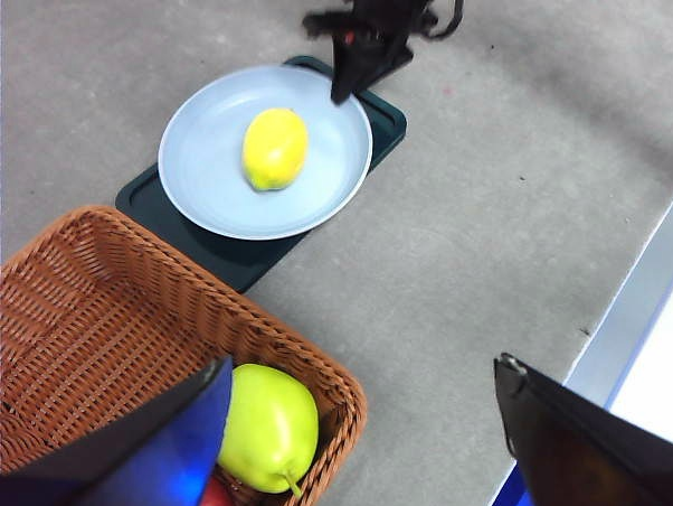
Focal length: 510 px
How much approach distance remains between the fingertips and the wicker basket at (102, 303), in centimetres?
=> 27.8 cm
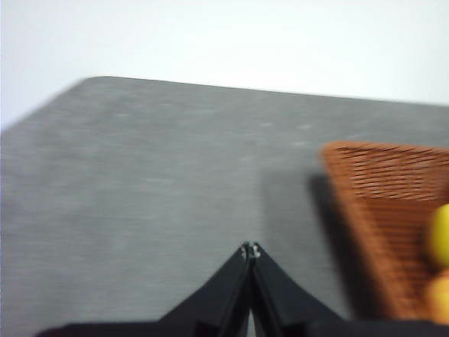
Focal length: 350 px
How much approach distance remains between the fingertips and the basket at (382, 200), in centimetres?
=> 24.7 cm
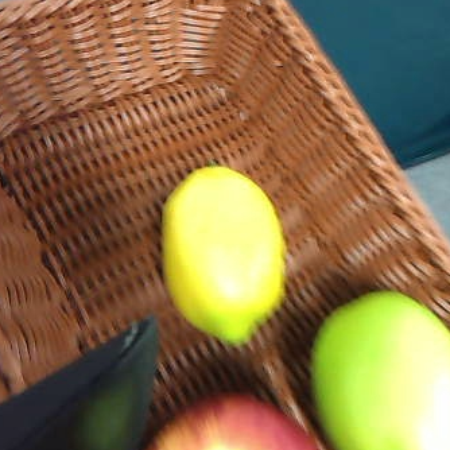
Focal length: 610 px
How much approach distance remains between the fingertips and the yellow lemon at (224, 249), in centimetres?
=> 12.6 cm
